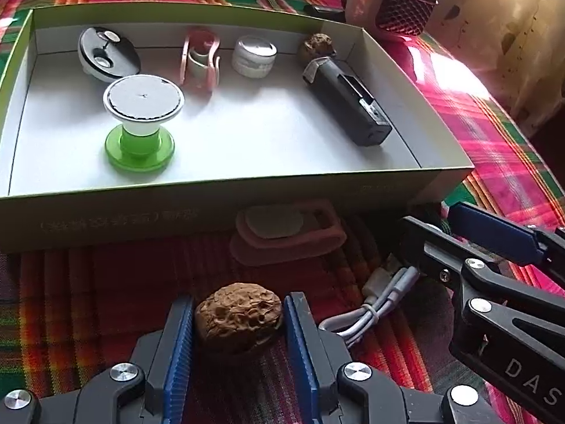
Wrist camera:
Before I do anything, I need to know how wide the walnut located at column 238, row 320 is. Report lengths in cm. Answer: Roughly 2.9 cm.
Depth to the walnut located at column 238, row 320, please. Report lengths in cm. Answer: Estimated at 10.4 cm.
